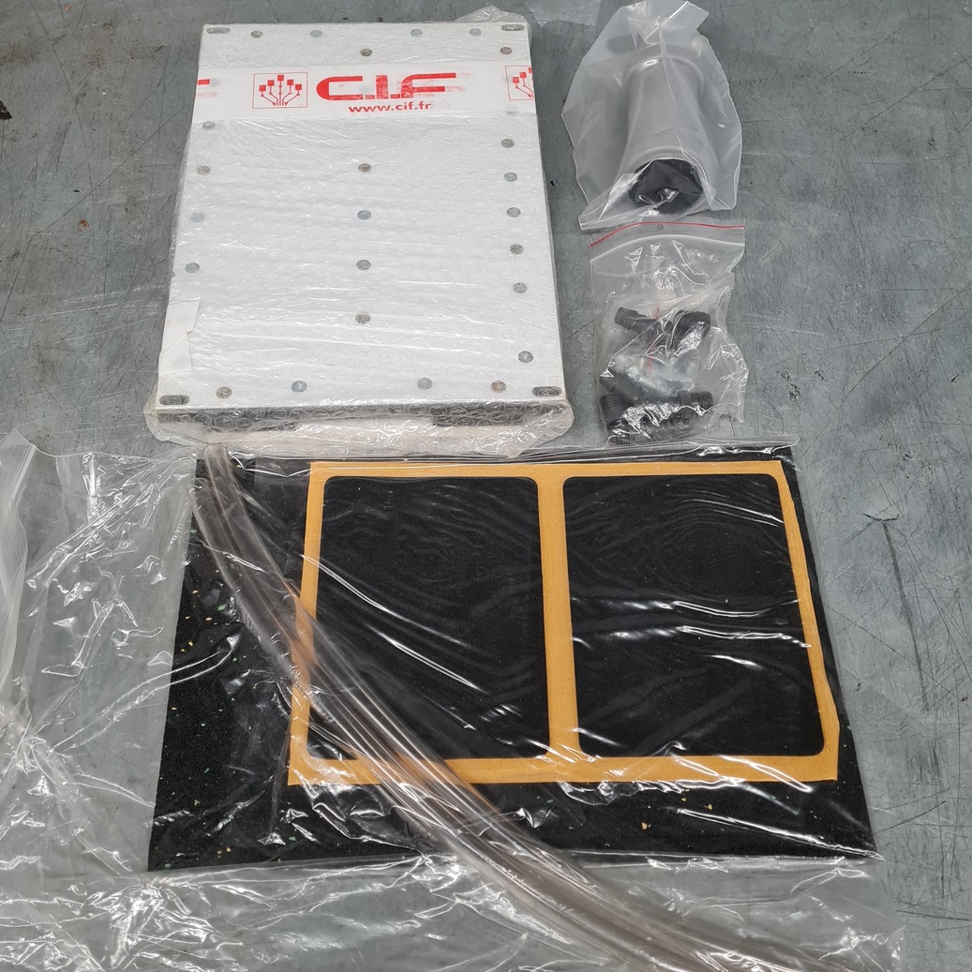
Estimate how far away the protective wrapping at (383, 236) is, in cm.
75.0
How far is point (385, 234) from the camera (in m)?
0.729
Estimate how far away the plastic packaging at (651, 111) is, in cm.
81.3
